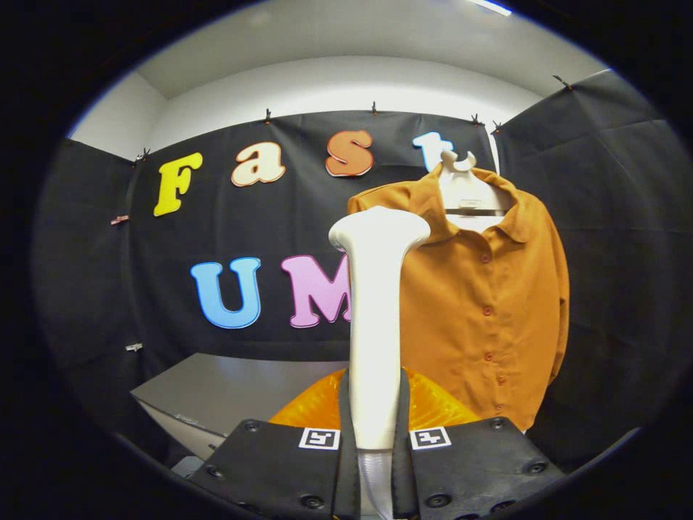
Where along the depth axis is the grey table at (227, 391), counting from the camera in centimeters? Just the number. 37.3
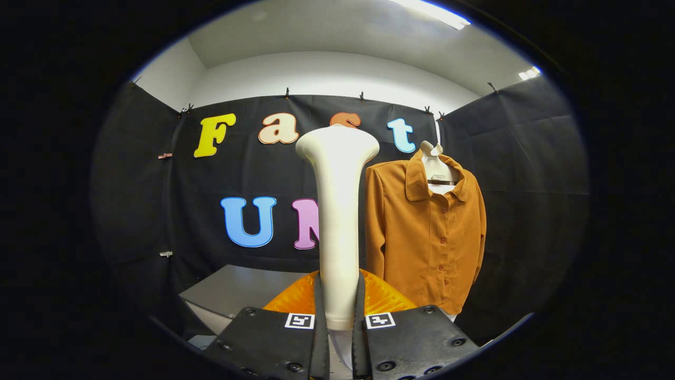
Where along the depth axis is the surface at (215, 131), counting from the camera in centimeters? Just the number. 80.4
